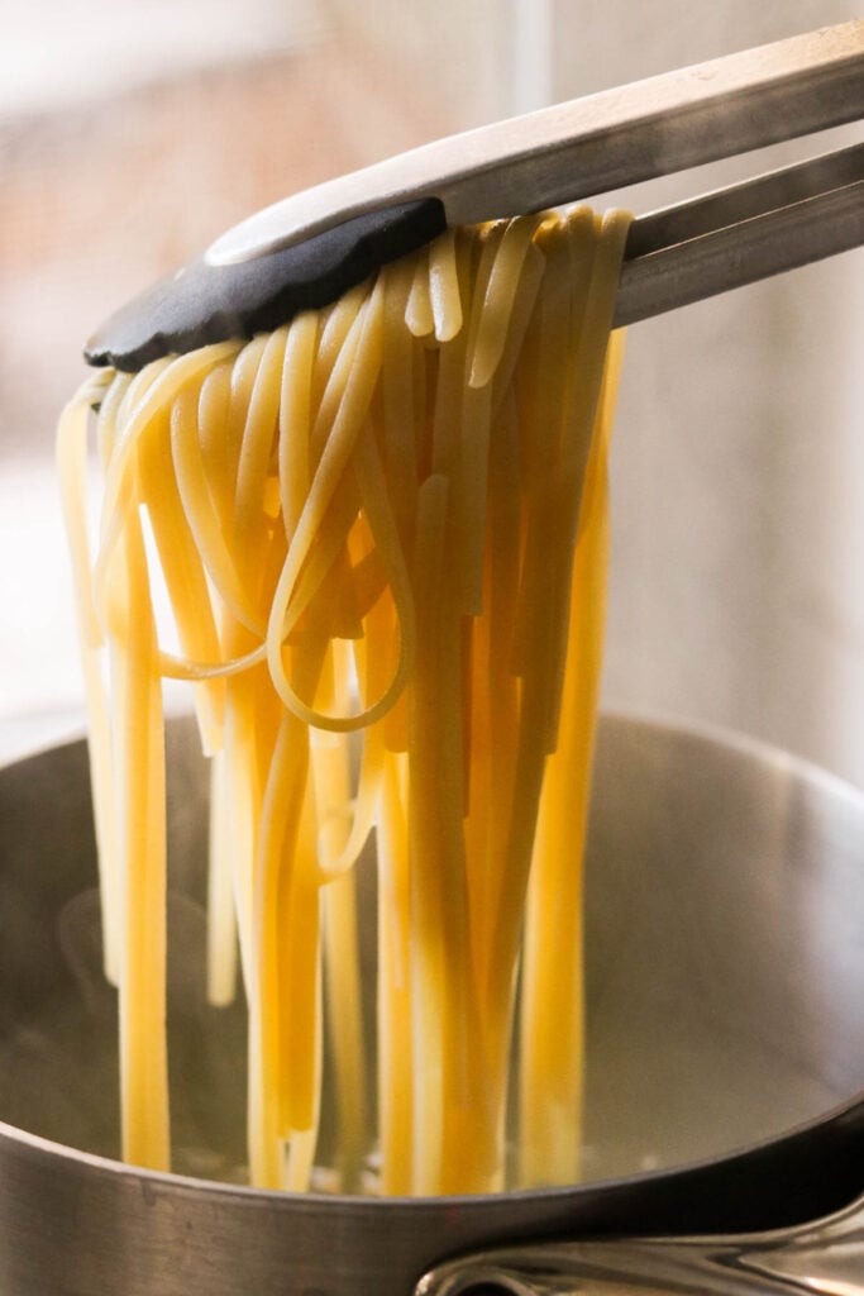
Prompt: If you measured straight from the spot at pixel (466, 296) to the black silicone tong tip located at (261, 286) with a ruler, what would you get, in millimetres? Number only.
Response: 40

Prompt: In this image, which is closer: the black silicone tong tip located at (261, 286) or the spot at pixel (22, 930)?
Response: black silicone tong tip located at (261, 286)

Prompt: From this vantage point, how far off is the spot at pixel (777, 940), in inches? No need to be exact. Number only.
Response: 20

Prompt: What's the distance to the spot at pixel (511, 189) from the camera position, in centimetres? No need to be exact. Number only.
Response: 39

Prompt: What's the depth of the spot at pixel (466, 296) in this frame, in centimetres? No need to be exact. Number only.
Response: 40

